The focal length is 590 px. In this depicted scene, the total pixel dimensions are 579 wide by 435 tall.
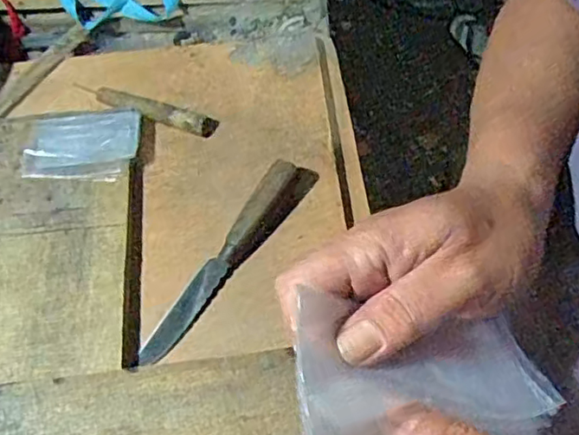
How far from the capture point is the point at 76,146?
2.070ft

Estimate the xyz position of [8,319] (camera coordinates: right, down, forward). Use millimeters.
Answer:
(-260, 94, 535)

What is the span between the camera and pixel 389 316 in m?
0.246

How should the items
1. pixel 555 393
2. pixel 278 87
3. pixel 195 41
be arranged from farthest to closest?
pixel 195 41 > pixel 278 87 > pixel 555 393

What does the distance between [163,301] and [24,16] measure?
0.469 metres

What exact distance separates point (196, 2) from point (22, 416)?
55.0cm

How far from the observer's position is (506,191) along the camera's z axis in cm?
27.7

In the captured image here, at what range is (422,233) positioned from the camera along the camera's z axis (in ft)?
0.826

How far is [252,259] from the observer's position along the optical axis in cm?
58.0

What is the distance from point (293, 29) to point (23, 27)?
0.359m

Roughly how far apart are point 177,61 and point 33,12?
0.734 feet

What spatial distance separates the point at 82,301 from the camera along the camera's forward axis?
0.541 metres

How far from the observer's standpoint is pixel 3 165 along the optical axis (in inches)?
24.44

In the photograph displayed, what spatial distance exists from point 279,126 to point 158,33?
25.0 cm

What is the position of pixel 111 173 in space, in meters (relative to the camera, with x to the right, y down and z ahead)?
(-0.188, -0.046, 0.616)

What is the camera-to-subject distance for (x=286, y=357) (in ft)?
1.633

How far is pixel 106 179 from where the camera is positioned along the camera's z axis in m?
0.613

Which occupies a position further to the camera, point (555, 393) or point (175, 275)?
point (175, 275)

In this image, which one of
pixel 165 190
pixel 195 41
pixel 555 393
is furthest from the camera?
pixel 195 41

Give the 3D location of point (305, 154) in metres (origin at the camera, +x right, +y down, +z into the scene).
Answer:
(0.017, -0.069, 0.649)

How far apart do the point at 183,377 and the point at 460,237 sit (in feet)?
1.014

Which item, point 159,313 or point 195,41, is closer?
point 159,313

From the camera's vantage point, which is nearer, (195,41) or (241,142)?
(241,142)
